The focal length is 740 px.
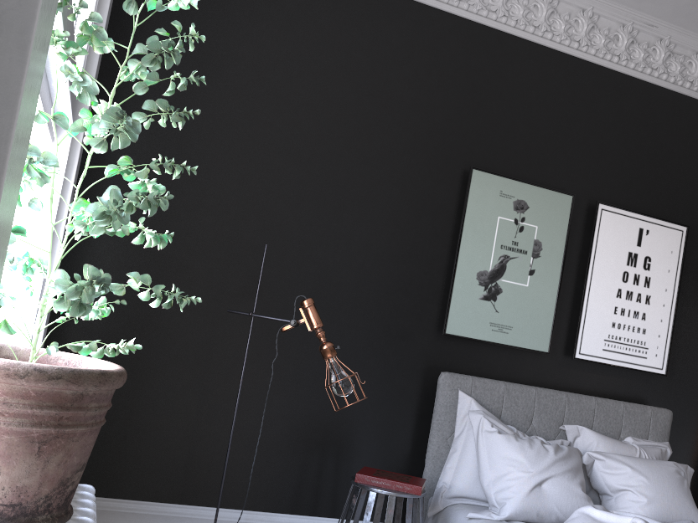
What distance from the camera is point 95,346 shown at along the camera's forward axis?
1431 mm

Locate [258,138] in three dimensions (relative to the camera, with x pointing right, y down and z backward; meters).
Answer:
(-0.52, -0.71, -4.31)

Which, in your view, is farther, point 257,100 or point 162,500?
point 257,100

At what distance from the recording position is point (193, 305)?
4142 mm

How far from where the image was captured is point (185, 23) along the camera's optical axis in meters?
4.20

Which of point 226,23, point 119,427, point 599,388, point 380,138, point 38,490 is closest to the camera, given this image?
point 38,490

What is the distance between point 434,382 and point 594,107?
7.16 feet

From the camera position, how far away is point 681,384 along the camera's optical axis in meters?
5.23

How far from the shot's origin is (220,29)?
4.27 meters

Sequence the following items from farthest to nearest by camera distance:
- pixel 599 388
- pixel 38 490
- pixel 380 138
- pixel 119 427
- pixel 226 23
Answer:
pixel 599 388
pixel 380 138
pixel 226 23
pixel 119 427
pixel 38 490

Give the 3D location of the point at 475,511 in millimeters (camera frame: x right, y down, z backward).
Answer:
(690, 1366, -3986)

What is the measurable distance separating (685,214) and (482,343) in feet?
6.10

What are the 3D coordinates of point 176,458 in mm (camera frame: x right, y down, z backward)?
(-955, 1089, -4070)

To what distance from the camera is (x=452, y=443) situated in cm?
444

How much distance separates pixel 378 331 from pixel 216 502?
1.36m

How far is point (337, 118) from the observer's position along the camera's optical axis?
176 inches

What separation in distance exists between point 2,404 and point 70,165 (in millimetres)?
1457

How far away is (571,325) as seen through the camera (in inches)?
195

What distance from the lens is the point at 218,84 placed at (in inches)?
167

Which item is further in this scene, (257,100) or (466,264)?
(466,264)

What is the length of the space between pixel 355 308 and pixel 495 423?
1.07m

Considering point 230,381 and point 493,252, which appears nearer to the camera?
point 230,381

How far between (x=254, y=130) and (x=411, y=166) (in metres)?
1.00
